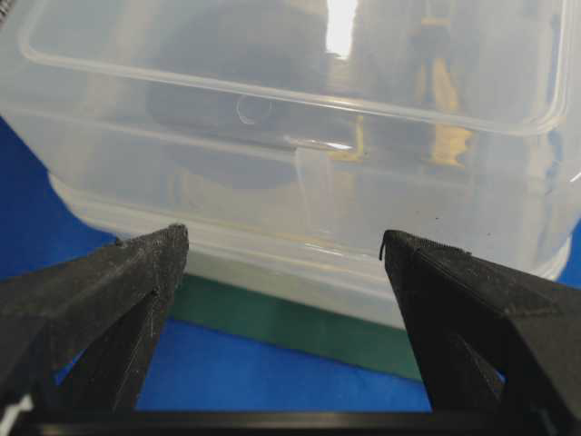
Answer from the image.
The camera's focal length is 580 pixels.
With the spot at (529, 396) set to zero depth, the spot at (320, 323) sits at 186 mm.
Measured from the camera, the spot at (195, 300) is 280 mm away.
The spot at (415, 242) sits 141 mm from the camera.
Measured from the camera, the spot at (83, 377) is 127 mm away.
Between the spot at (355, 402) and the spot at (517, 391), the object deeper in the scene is the spot at (355, 402).
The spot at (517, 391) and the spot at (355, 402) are 180 mm apart.
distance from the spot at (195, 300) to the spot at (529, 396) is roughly 209 mm
